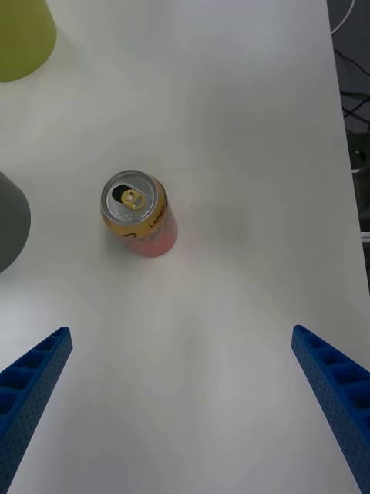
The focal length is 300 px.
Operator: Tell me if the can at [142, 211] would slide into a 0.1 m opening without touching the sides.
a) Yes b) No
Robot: a)
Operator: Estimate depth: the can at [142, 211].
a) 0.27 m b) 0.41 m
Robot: a)
